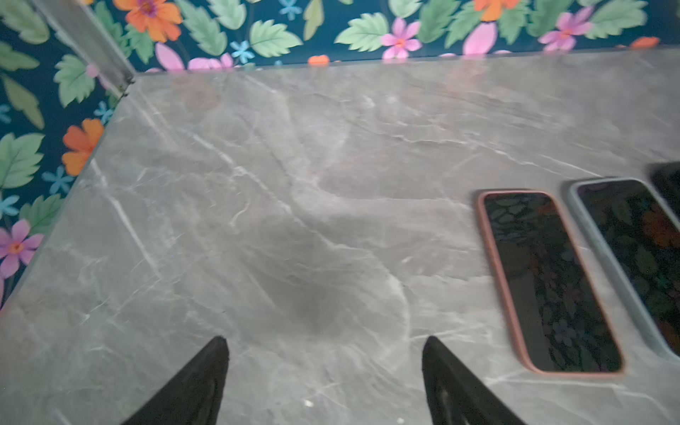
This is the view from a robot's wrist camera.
1. Estimate the camera's range to the pink case located at [548, 280]. Tell me briefly.
Around 8.3 in.
2. which one is more distant point [103, 169] or point [446, 245]
Answer in a sentence.
I'd go with point [103, 169].
3. Give me the range from the camera to point [524, 242]. Tell me briefly.
8.9 in, roughly.
4. From this vantage point, how far off is point [171, 301]? Answer in a sentence.
Its depth is about 8.9 in.
5. Between point [359, 159] and point [283, 407], what's closest to the camera? Answer in a sentence.
It looks like point [283, 407] is nearer.
6. What's the camera's distance to point [498, 203]? Tell me briefly.
Somewhere near 9.4 in.
